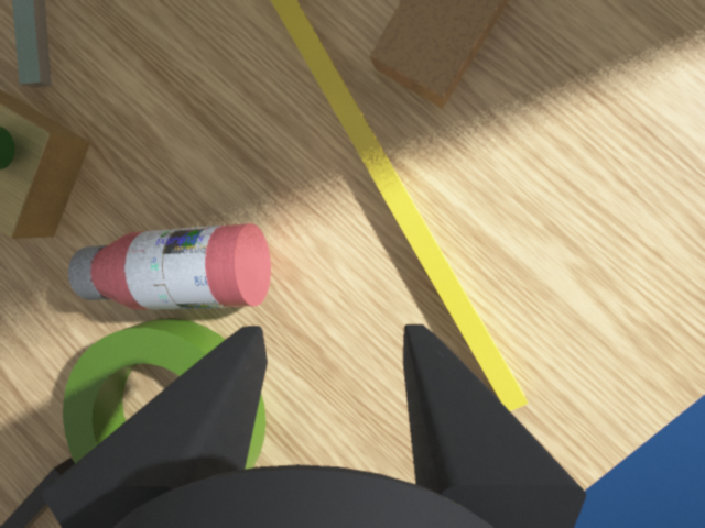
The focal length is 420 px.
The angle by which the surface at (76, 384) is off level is 0°.
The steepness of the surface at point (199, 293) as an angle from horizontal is 32°.
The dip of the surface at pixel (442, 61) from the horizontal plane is 0°.
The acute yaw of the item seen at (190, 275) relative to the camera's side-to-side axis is 4°.
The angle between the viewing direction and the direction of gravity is 13°.
